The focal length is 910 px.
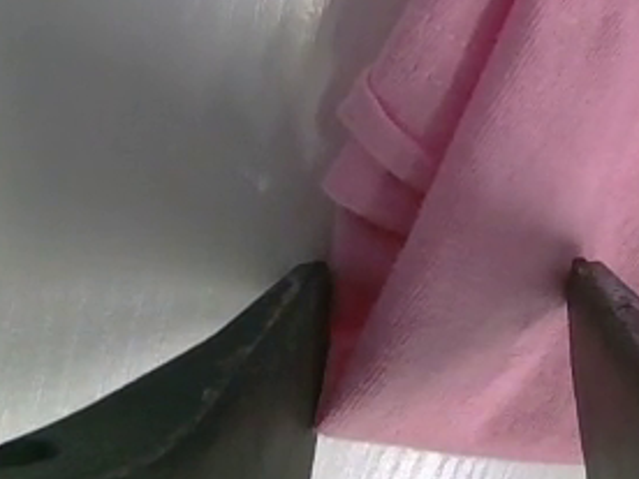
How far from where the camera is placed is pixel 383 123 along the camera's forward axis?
0.13 metres

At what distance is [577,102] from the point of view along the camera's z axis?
0.13 m

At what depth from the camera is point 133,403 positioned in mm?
93

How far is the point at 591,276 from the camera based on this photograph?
0.13 meters

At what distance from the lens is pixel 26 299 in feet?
0.45

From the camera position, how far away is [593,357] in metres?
0.12

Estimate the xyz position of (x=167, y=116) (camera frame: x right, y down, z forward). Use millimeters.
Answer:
(-21, -18, 131)

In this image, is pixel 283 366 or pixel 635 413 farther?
pixel 283 366

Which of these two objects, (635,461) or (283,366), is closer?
(635,461)

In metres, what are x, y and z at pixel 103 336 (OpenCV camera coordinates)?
(-0.033, 0.014, 0.146)

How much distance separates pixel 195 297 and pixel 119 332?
0.041 ft

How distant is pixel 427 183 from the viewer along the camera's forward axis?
0.13 m

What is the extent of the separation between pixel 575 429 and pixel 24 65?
0.11 metres

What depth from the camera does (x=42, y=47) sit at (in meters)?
0.12

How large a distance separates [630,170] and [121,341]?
0.09 m

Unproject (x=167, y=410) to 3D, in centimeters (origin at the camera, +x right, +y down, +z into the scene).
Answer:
(-1.4, 1.6, 9.0)

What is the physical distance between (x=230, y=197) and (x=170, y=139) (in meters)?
0.01

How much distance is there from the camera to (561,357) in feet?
0.50

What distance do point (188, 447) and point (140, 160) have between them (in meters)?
0.06
